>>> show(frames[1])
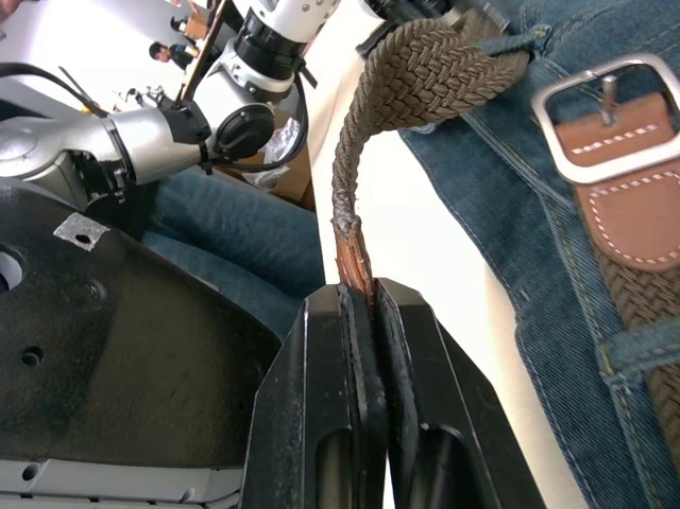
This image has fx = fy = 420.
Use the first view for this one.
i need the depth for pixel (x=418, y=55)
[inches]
In camera coordinates, pixel (x=418, y=55) has a depth of 4.8 inches.

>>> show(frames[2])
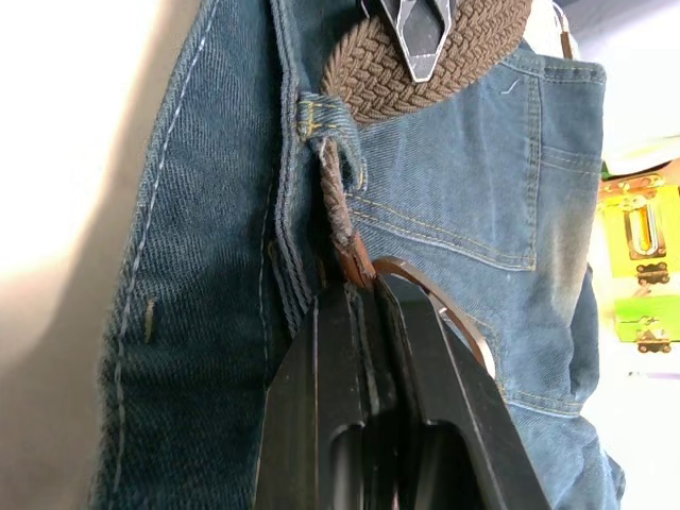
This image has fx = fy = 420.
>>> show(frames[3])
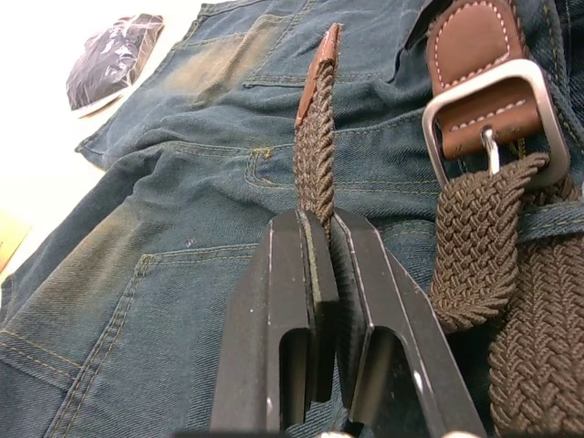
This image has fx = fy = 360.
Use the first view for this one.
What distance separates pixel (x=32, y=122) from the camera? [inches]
From where the picture was taken, pixel (x=32, y=122) is about 12.1 inches away.

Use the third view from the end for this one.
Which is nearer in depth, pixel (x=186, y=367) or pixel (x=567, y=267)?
Comparing pixel (x=186, y=367) and pixel (x=567, y=267), the smaller distance from the camera belongs to pixel (x=567, y=267).

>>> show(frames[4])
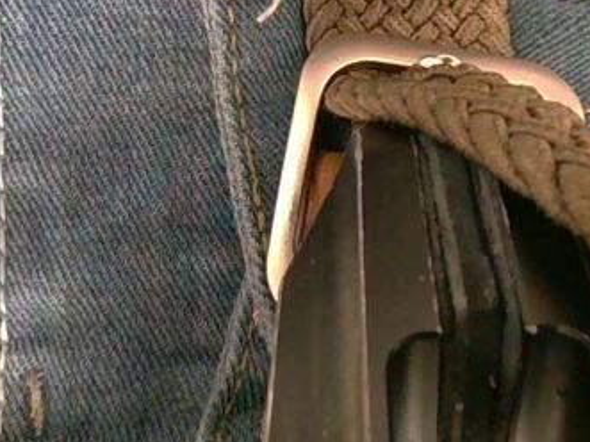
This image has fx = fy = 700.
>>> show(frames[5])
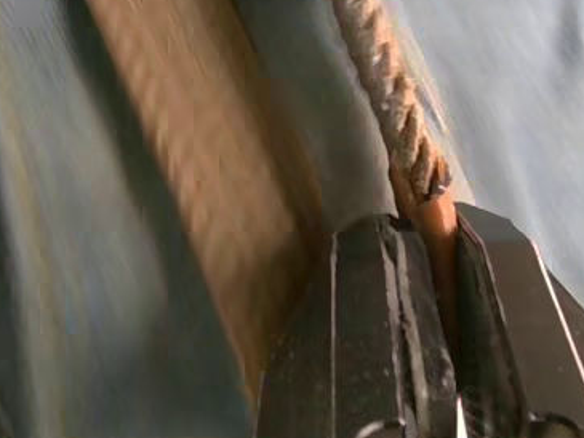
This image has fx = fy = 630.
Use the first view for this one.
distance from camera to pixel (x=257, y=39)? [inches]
Seen from the camera, pixel (x=257, y=39) lies at a depth of 12.8 inches.

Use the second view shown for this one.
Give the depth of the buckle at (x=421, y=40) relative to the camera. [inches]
The camera's distance to the buckle at (x=421, y=40) comes out to 4.9 inches.

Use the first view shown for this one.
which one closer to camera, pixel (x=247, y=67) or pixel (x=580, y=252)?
Of pixel (x=247, y=67) and pixel (x=580, y=252), the shallower in depth is pixel (x=580, y=252).

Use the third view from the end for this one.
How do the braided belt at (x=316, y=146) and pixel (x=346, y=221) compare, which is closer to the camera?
In the comparison between the braided belt at (x=316, y=146) and pixel (x=346, y=221), the closer to the camera is pixel (x=346, y=221).

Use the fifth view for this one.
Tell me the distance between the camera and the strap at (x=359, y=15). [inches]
The camera's distance to the strap at (x=359, y=15) comes out to 3.5 inches.

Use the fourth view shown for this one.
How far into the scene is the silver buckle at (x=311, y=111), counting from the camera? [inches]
Seen from the camera, the silver buckle at (x=311, y=111) lies at a depth of 3.4 inches.

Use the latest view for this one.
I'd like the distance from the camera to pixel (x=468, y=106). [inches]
In camera coordinates, pixel (x=468, y=106) has a depth of 5.9 inches.

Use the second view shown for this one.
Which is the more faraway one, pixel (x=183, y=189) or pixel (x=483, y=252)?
Between pixel (x=183, y=189) and pixel (x=483, y=252), the object deeper in the scene is pixel (x=483, y=252).

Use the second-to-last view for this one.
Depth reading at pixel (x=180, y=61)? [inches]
Pixel (x=180, y=61) has a depth from the camera of 3.9 inches.

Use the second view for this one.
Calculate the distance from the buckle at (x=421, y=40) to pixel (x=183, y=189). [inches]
A string stretched from the buckle at (x=421, y=40) to pixel (x=183, y=189) would measure 3.2 inches.

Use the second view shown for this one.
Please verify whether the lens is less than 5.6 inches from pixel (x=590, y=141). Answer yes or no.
no

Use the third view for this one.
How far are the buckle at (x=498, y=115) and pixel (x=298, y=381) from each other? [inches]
The real-world distance between the buckle at (x=498, y=115) and pixel (x=298, y=381) is approximately 4.4 inches.

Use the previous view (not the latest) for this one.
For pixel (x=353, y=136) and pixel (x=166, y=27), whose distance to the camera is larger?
Looking at pixel (x=353, y=136) and pixel (x=166, y=27), the one further back is pixel (x=166, y=27).

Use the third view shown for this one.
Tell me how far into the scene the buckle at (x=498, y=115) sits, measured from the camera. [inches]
The distance from the camera to the buckle at (x=498, y=115) is 4.7 inches.

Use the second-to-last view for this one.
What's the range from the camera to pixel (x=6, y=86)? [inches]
As far as I can tell, pixel (x=6, y=86) is 4.0 inches from the camera.

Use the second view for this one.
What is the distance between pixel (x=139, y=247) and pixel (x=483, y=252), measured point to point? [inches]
Pixel (x=483, y=252) lies at a distance from pixel (x=139, y=247) of about 7.2 inches.

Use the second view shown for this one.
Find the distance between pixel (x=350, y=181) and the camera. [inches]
Pixel (x=350, y=181) lies at roughly 4.4 inches from the camera.

